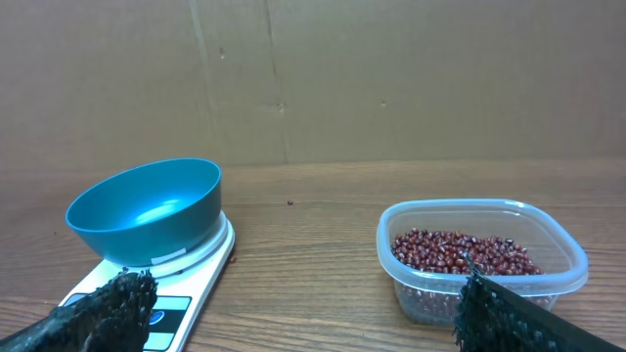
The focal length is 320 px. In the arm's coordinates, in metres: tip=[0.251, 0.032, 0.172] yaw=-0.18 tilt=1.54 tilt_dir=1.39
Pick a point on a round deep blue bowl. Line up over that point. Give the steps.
Round deep blue bowl: at (138, 199)
Going straight down, the gripper lands: below the image
Gap right in the image ≈ -0.248 m
Gap up in the image ≈ 0.296 m
Image right, in the arm's axes = (cos(yaw), sin(yaw)) = (cos(-0.18), sin(-0.18)) = (0.984, -0.179)
Image up, in the arm's axes = (-sin(yaw), cos(yaw)) = (0.179, 0.984)
Move = gap right × image right + gap up × image up = -0.248 × (0.984, -0.179) + 0.296 × (0.179, 0.984) = (-0.191, 0.336) m
New position = tip + move = (0.251, 0.032) + (-0.191, 0.336) = (0.060, 0.368) m
Distance to move = √((-0.191)² + 0.336²) = 0.386 m
Lined up before moving (within 0.02 m)? 0.386 ≥ 0.02, so no
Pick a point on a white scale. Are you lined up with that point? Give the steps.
White scale: at (186, 275)
Going straight down, the gripper lands: below the image
Gap right in the image ≈ -0.154 m
Gap up in the image ≈ 0.191 m
Image right, in the arm's axes = (cos(yaw), sin(yaw)) = (cos(-0.18), sin(-0.18)) = (0.984, -0.179)
Image up, in the arm's axes = (-sin(yaw), cos(yaw)) = (0.179, 0.984)
Move = gap right × image right + gap up × image up = -0.154 × (0.984, -0.179) + 0.191 × (0.179, 0.984) = (-0.117, 0.216) m
New position = tip + move = (0.251, 0.032) + (-0.117, 0.216) = (0.134, 0.248) m
Distance to move = √((-0.117)² + 0.216²) = 0.246 m
Lined up (within 0.02 m)? 0.246 ≥ 0.02, so no
